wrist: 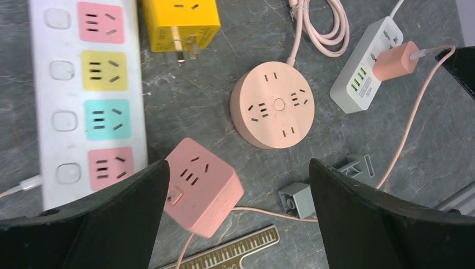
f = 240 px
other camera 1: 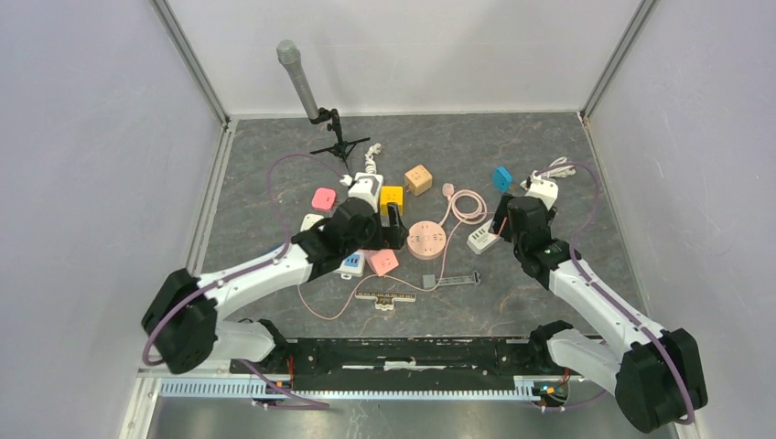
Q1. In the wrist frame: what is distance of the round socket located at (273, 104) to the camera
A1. That's 27.3 centimetres.

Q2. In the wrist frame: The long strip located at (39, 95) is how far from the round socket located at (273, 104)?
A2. About 21.1 centimetres.

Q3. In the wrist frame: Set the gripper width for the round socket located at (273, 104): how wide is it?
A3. It's about 10.4 centimetres across.

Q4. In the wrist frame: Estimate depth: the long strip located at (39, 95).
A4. It's about 18.8 centimetres away.

